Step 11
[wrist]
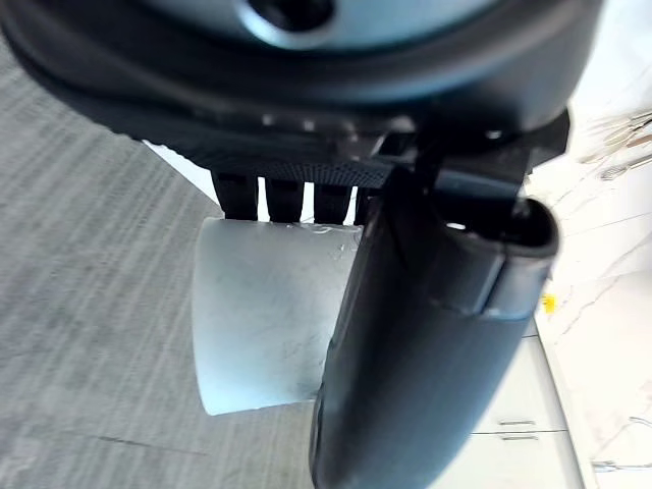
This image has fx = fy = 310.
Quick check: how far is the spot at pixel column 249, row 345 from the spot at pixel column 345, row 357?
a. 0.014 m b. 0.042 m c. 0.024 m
b. 0.042 m
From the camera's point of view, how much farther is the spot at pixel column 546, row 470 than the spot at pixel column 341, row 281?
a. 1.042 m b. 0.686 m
a. 1.042 m
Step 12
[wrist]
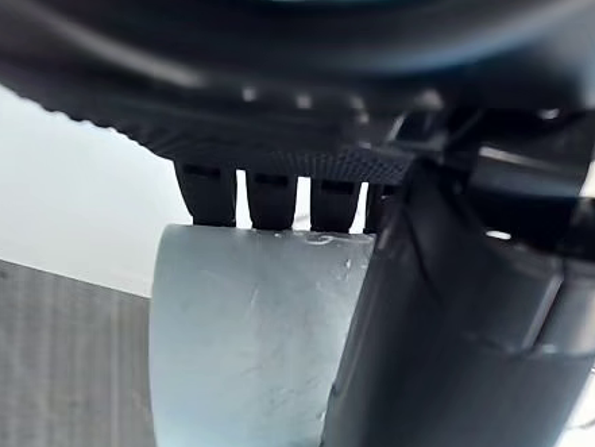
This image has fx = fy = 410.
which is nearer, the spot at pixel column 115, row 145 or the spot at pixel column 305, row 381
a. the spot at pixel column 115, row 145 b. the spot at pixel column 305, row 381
b. the spot at pixel column 305, row 381
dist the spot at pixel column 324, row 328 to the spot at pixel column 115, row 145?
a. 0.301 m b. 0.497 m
b. 0.497 m
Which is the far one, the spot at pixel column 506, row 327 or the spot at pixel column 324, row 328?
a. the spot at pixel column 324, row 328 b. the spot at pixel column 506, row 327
a. the spot at pixel column 324, row 328
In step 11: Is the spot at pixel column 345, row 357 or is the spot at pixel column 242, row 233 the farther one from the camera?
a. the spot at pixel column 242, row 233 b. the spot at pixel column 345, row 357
a. the spot at pixel column 242, row 233
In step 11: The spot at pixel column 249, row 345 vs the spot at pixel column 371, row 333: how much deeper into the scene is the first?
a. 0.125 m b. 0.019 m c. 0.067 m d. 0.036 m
d. 0.036 m
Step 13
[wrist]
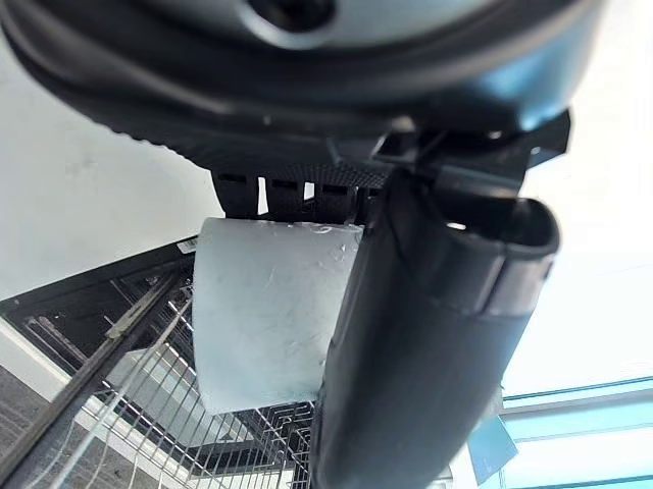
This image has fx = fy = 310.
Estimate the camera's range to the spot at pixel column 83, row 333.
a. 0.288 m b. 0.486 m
b. 0.486 m
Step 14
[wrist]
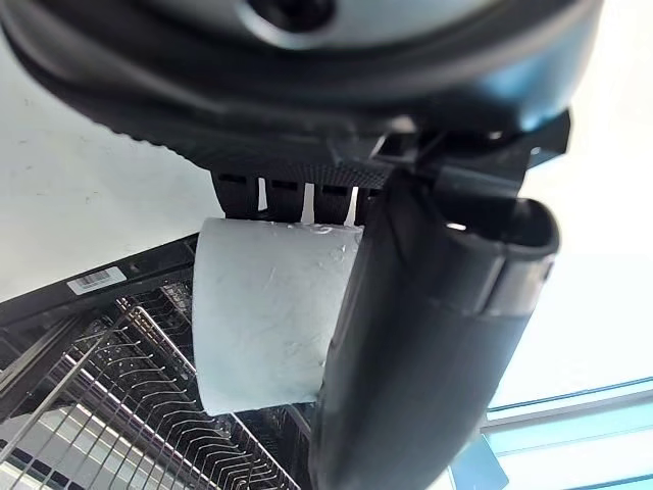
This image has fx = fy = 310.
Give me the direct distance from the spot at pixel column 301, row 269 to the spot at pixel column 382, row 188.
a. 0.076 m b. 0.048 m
b. 0.048 m
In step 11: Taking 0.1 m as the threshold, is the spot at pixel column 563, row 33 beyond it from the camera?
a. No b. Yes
a. No
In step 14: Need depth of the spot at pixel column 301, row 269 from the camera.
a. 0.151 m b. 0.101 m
b. 0.101 m
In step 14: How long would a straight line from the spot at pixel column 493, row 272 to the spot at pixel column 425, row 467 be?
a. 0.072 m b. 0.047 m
b. 0.047 m
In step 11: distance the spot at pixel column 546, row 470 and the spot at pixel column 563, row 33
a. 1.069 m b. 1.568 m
b. 1.568 m
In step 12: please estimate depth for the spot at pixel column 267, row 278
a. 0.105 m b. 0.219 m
a. 0.105 m
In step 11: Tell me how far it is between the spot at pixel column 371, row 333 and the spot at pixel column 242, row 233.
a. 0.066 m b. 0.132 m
a. 0.066 m
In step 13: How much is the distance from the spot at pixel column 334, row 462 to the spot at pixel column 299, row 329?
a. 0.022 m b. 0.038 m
b. 0.038 m
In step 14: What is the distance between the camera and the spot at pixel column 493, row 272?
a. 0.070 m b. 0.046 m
b. 0.046 m
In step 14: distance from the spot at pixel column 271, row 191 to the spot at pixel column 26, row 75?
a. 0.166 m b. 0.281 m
a. 0.166 m
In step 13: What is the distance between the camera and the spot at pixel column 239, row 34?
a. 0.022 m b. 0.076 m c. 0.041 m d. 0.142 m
c. 0.041 m
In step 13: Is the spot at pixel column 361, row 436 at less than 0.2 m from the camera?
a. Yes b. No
a. Yes
